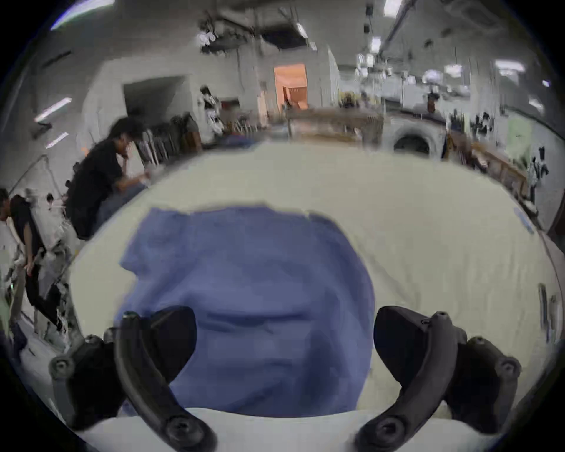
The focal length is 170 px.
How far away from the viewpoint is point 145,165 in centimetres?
303.1

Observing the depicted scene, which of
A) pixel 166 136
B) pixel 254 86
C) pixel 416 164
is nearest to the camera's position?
pixel 416 164

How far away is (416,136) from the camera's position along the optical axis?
956mm

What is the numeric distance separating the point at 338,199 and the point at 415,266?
224mm

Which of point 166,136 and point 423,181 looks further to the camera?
point 166,136

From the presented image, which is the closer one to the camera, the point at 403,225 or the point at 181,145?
the point at 403,225

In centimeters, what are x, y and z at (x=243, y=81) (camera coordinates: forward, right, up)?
(426.9, -136.5, 499.0)

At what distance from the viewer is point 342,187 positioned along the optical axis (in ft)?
1.375

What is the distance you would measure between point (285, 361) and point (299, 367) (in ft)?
0.054

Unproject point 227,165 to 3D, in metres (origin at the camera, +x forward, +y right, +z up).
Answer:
(0.616, -0.219, 0.242)

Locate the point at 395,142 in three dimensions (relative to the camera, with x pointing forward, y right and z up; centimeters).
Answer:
(107.6, 94.0, 69.6)

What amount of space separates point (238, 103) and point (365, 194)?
18.993 feet

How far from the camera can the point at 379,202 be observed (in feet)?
1.180

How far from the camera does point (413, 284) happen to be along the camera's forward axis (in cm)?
19.6

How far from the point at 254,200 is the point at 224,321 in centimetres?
28.2

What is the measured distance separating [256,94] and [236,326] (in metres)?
6.402

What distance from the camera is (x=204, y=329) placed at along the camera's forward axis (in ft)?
0.572

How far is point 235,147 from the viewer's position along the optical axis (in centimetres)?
78.2

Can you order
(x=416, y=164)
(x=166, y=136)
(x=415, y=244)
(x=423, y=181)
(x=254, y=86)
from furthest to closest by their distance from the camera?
1. (x=254, y=86)
2. (x=166, y=136)
3. (x=416, y=164)
4. (x=423, y=181)
5. (x=415, y=244)

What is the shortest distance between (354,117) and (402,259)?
54.18 inches

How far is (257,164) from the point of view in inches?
23.39

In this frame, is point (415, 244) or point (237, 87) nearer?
point (415, 244)

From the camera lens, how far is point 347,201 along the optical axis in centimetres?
37.0
